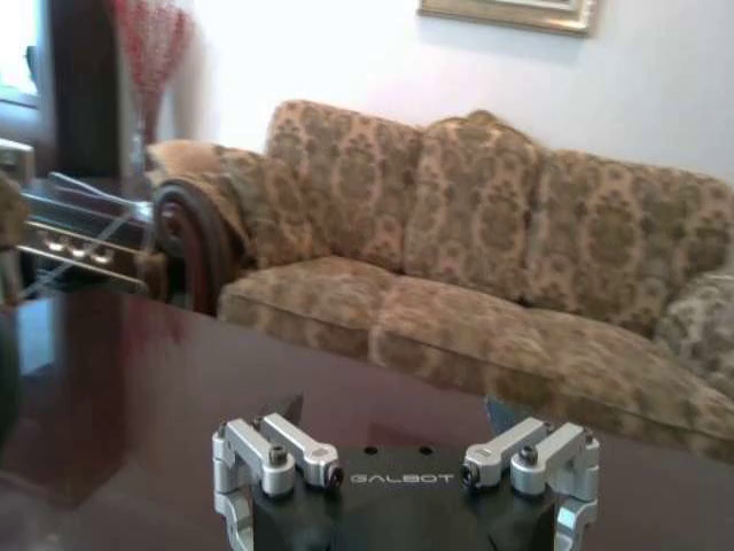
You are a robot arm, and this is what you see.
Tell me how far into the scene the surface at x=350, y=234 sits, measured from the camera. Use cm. 177
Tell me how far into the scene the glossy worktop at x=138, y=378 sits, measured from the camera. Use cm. 65
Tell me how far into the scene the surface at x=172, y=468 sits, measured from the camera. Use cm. 49
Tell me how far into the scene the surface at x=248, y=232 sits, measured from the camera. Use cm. 141
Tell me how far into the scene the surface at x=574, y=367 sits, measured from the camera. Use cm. 113
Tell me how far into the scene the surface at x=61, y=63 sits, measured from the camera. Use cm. 199
